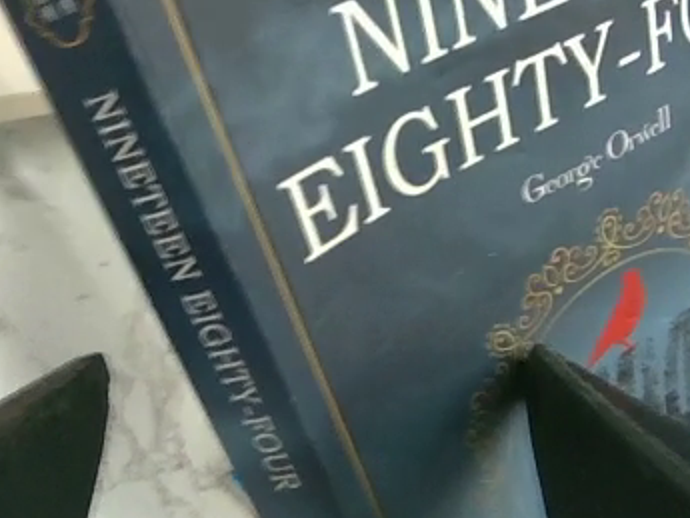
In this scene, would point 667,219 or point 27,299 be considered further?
point 27,299

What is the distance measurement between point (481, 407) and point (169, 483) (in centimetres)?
22.6

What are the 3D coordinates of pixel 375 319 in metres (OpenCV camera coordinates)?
(0.005, 0.009, 0.124)

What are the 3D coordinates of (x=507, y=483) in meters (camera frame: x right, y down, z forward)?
(0.030, 0.042, 0.147)

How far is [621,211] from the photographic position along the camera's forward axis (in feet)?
0.510

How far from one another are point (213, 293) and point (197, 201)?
0.014 metres

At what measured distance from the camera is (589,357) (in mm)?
156

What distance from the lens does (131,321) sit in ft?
1.211

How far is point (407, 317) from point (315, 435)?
0.024m

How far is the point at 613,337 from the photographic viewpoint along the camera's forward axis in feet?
0.524

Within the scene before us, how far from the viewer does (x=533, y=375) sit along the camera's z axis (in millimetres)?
144

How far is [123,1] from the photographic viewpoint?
98mm

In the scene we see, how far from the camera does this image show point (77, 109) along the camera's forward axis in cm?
10.3

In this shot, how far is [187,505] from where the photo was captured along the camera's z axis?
0.329 m

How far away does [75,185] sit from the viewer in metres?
0.400

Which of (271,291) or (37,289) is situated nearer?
(271,291)

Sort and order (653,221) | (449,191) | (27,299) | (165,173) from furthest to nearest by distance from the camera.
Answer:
(27,299), (653,221), (449,191), (165,173)

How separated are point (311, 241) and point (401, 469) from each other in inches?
1.68

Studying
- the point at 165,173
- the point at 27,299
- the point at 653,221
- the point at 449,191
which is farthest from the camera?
the point at 27,299

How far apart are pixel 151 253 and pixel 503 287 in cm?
6.3

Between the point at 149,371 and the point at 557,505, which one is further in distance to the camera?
the point at 149,371

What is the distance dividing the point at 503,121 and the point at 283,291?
0.050 metres

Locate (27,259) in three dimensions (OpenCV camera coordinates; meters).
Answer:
(-0.149, 0.000, 0.363)
